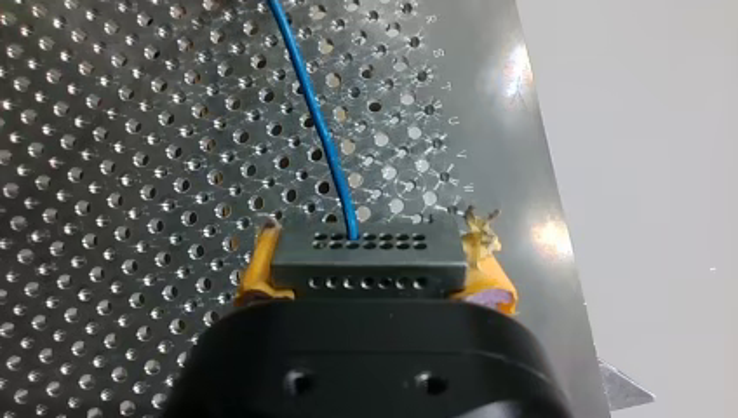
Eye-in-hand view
[INFO] viewer distance to the point at x=159, y=89: 31 cm
[INFO] estimated 3D distance, the point at x=79, y=270 to the point at x=80, y=218: 3 cm
[INFO] depth to the point at x=185, y=310: 31 cm
[INFO] the point at x=277, y=84 depth from viewpoint: 31 cm
[INFO] depth to the point at x=80, y=218: 31 cm
[INFO] estimated depth of the point at x=79, y=270: 31 cm
[INFO] dist the point at x=185, y=310 to the point at x=679, y=316: 31 cm
[INFO] depth to the point at x=679, y=316: 34 cm
